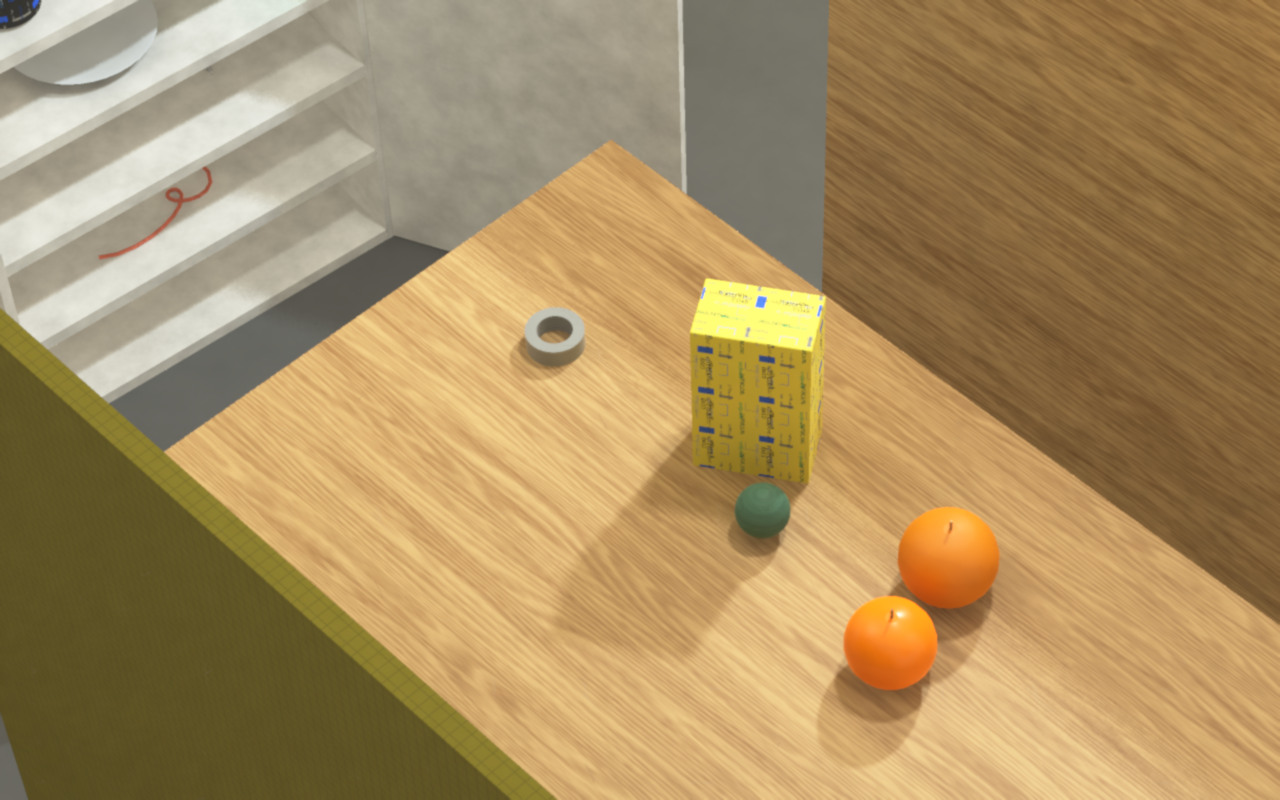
Input: Tell which is farther away: pixel (701, 160) or pixel (945, 559). Use a full sentence.
Output: Comparing how far pixel (701, 160) and pixel (945, 559) are from the camera, the farther is pixel (701, 160).
Input: Give the depth of the box located at (757, 380) relative to the camera. Use a full sentence.
Output: The distance between the lens and the box located at (757, 380) is 8.5 feet.
Input: Compute the depth of the ball located at (762, 510) in camera coordinates. Use a full sentence.
Output: The camera sees the ball located at (762, 510) at a depth of 8.5 feet.
Input: Tell me the distance between the ball located at (762, 510) and pixel (605, 116). Use a full sentence.
Output: Going straight from the ball located at (762, 510) to pixel (605, 116) covers 4.3 feet.
Input: Depth comparison between pixel (605, 114) and pixel (793, 451): which is farther? Use a full sentence.
Output: Between pixel (605, 114) and pixel (793, 451), the greater distance from the camera belongs to pixel (605, 114).
